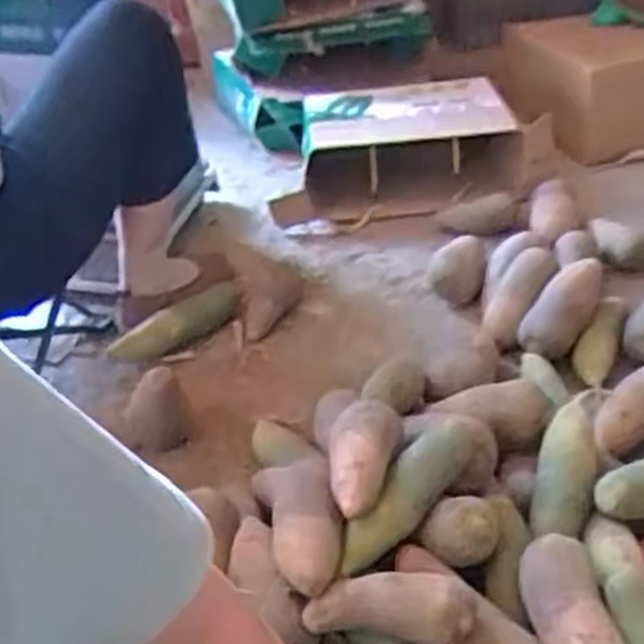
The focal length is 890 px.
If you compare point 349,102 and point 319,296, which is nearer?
point 319,296

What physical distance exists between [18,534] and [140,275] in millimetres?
1027

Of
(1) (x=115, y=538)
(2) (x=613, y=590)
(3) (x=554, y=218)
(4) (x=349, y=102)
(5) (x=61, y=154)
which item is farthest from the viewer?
(4) (x=349, y=102)

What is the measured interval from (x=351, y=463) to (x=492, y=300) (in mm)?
497

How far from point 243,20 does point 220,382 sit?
0.591 m

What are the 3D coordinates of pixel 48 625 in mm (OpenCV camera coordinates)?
(-76, 84, 247)

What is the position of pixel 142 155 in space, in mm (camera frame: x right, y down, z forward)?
(-240, -223, 1196)

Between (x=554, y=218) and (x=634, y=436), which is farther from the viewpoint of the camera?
(x=554, y=218)

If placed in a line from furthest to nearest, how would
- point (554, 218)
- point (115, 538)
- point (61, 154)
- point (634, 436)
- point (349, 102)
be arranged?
point (349, 102) → point (554, 218) → point (61, 154) → point (634, 436) → point (115, 538)

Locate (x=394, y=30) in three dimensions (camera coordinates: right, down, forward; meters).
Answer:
(0.121, -0.487, 1.488)

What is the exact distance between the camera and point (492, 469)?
0.905 m

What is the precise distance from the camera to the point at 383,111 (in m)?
1.431

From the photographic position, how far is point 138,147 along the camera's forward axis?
46.80 inches

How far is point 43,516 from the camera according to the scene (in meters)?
0.234

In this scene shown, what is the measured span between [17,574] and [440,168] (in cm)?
127.5

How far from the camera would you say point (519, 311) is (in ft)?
3.854

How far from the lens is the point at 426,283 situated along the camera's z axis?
127.7 centimetres

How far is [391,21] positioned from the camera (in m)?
1.468

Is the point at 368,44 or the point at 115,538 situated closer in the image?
the point at 115,538

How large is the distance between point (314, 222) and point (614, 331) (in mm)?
503

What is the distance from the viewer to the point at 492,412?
0.929 meters

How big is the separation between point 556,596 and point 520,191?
0.785m

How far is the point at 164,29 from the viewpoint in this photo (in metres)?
1.074
